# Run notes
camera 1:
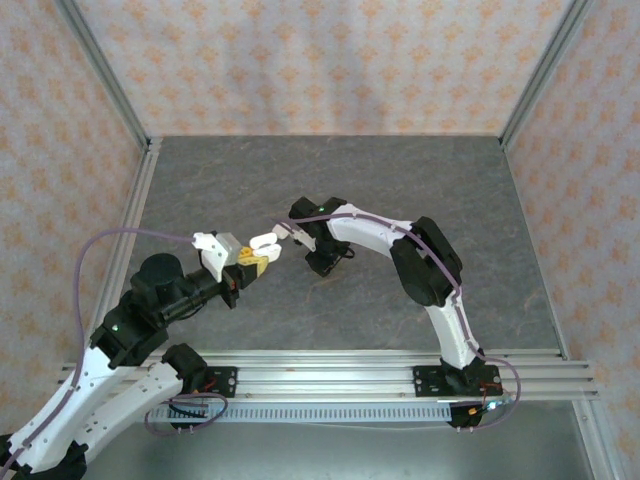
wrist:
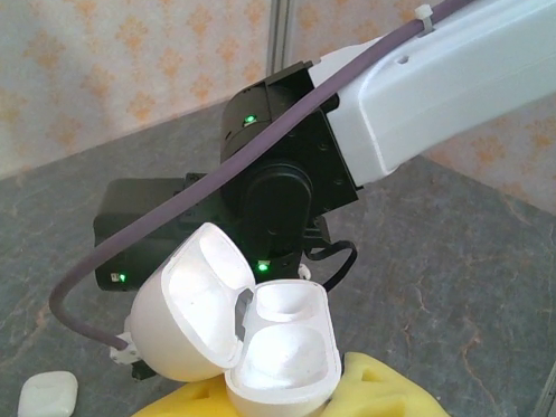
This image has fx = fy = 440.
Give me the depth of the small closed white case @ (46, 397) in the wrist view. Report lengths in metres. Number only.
0.363
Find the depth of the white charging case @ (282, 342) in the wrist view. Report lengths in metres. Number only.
0.086
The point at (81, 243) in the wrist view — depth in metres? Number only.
0.544
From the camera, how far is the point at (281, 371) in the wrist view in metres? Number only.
0.080
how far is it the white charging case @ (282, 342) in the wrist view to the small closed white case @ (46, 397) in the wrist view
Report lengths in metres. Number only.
0.366
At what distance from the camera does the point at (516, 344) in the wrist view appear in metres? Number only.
0.481
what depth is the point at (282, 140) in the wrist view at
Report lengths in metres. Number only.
0.210
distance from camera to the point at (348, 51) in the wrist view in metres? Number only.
0.238
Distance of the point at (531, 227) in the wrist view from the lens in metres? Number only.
0.662
